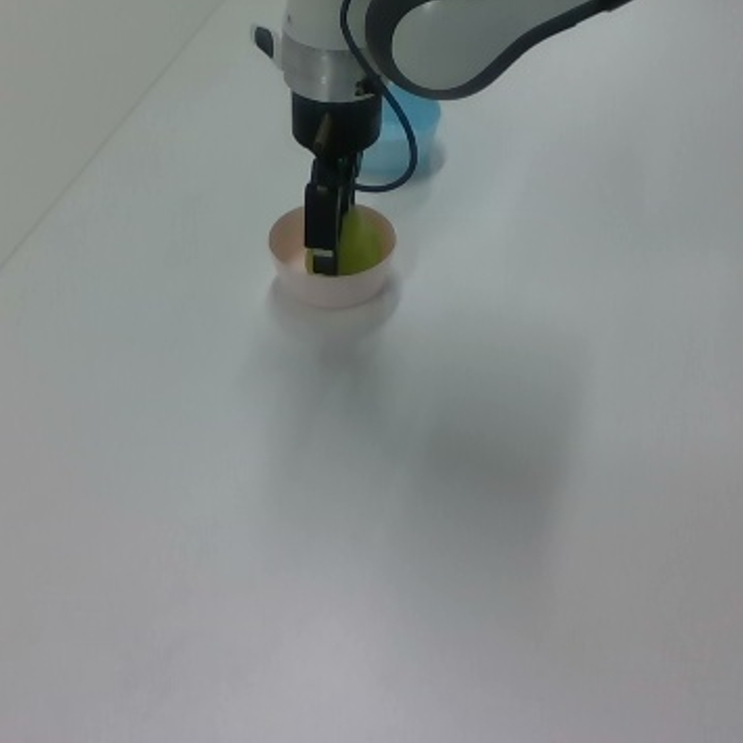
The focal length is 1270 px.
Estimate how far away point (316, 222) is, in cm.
102.8
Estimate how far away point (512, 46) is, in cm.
84.2
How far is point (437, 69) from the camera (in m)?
0.849
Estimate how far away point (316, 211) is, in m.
1.025
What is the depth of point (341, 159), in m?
1.027
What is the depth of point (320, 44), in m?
0.959
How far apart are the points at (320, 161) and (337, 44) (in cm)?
11.3
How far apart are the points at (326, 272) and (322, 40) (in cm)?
21.5
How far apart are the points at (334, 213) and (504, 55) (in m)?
0.224
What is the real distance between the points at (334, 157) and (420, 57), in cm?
19.2
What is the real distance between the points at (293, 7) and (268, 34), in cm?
6.6
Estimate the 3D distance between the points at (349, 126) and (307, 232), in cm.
9.4
